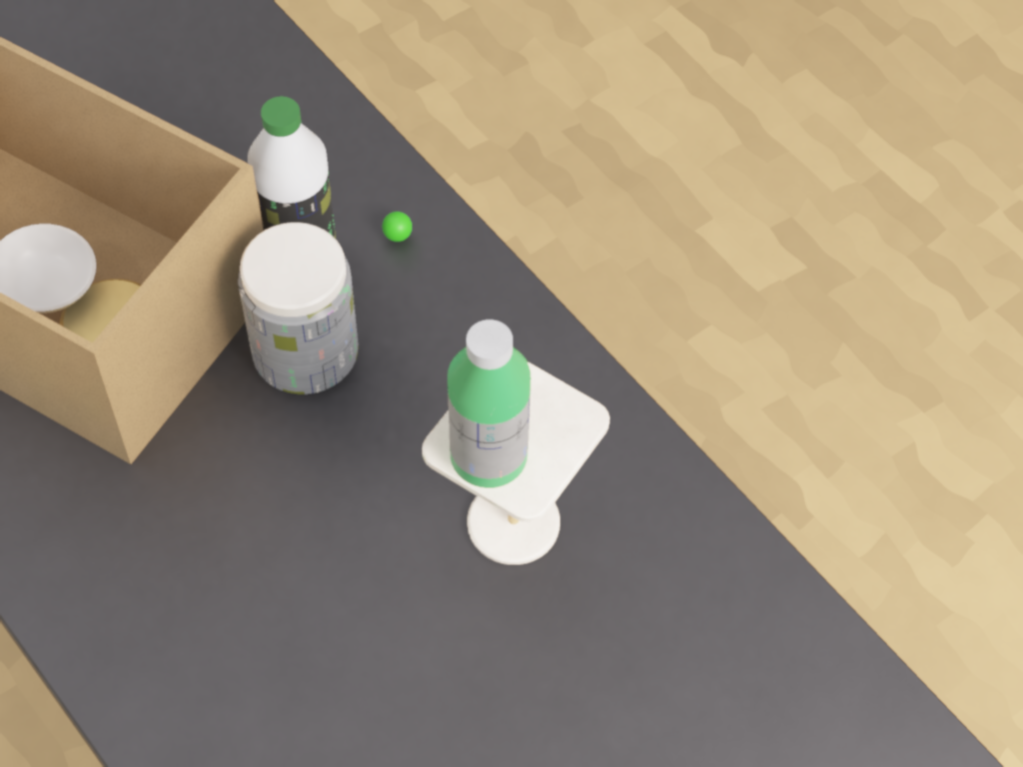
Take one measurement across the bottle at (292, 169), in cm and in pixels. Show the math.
True size ≈ 5.8 cm
Opposite edges: (254, 174), (327, 165)
Size in the image = √((327 − 254)² + (174 − 165)²) = 74 px
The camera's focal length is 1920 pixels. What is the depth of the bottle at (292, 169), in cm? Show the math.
Depth = focal length × true size ÷ size in the image = 1920 × 5.8 ÷ 74 = 150.5 cm
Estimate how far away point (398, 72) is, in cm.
265.2
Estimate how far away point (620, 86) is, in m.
2.645
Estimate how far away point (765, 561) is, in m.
1.504
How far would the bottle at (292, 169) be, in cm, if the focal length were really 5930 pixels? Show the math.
Depth = focal length × true size ÷ size in the image = 5930 × 5.8 ÷ 74 = 464.8 cm
